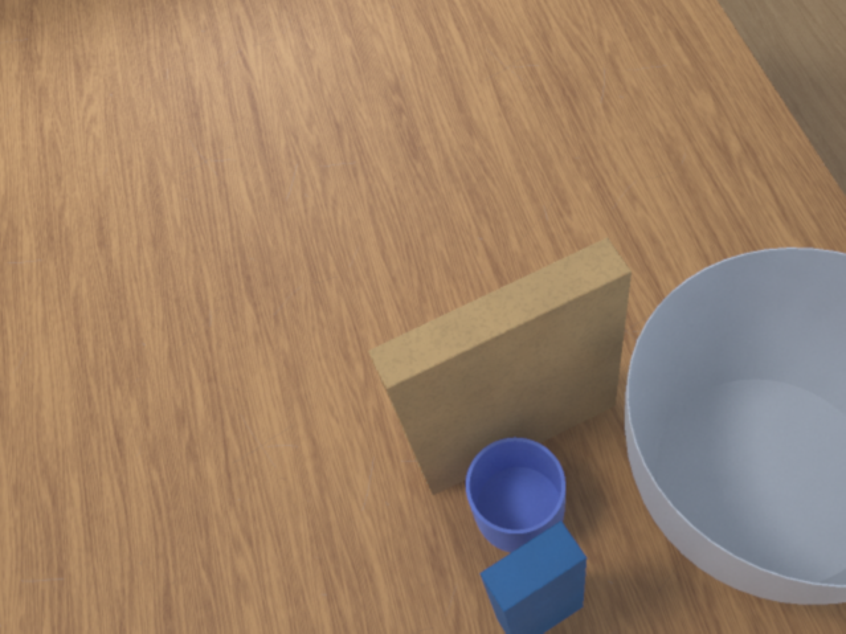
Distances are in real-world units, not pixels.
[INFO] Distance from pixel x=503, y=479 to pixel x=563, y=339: 0.197 metres
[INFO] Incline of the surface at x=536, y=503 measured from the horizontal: 0 deg
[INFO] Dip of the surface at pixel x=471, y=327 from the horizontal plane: 0 deg
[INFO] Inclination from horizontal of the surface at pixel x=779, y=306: 81 deg
